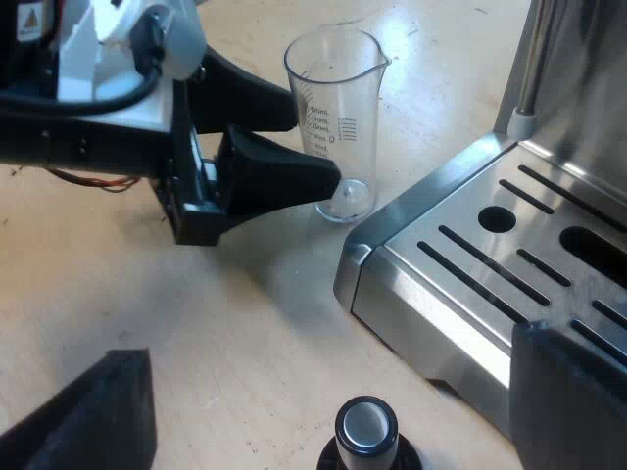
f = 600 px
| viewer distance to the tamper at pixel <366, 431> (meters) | 0.234 |
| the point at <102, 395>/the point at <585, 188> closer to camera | point at <102, 395> |
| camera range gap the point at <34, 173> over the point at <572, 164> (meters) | 0.123 |
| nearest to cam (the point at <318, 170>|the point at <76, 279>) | point at <318, 170> |
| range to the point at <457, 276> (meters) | 0.292 |
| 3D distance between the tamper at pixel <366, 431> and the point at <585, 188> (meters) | 0.181 |
